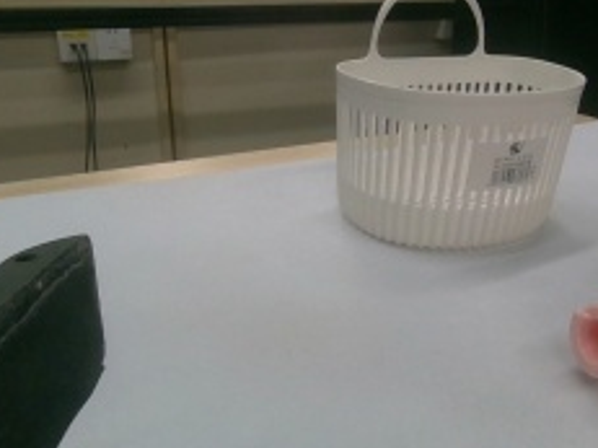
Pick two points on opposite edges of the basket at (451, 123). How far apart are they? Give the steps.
Real size ≈ 14.3 cm
Edges: (337, 87), (564, 149)
Size in pixels = sqrt((564 - 337)^2 + (149 - 87)^2) = 235 px
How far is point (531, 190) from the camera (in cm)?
34.1
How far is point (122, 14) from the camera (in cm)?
133.7
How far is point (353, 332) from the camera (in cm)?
27.5
